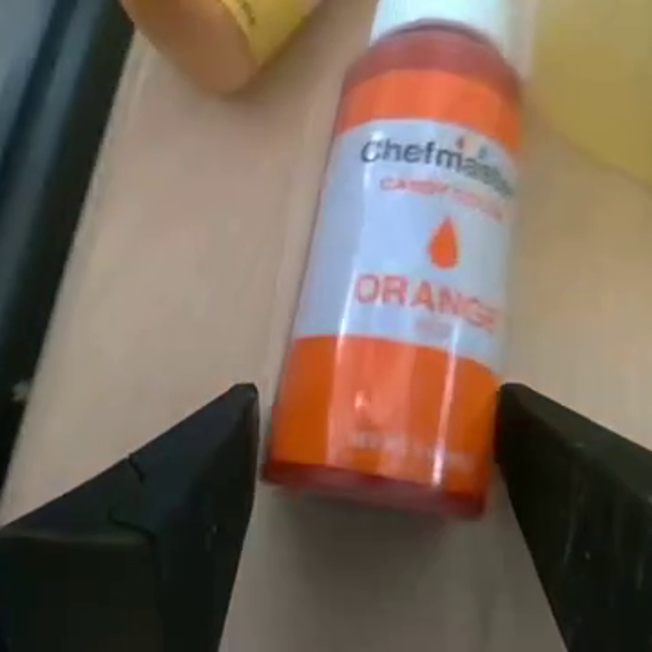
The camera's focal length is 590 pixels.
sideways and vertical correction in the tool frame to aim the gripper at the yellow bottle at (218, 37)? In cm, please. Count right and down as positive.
[-3, -7]
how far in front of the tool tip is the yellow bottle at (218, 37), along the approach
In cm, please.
4
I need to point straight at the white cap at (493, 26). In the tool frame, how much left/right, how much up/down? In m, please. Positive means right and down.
[0.02, -0.07]
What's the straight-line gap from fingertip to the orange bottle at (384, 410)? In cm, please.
3
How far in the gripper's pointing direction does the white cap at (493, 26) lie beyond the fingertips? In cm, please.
2
